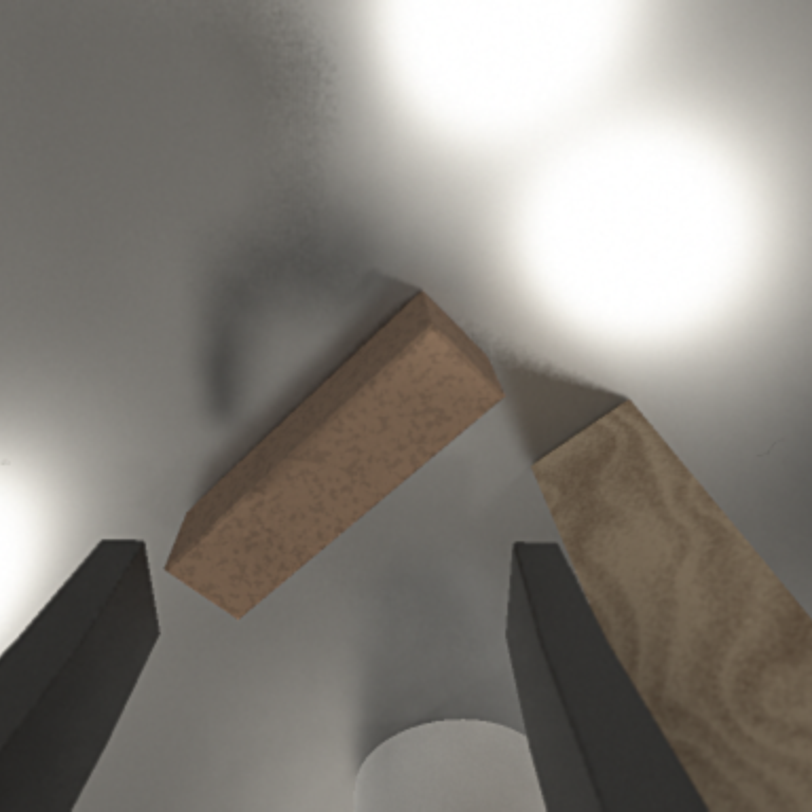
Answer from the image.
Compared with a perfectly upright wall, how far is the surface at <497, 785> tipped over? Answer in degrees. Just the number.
2

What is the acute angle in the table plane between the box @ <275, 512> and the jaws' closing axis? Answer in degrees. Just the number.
44

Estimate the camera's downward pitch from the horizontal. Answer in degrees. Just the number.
63

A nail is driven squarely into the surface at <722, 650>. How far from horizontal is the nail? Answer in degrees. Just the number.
0

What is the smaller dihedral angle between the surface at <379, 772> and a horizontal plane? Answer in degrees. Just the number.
87

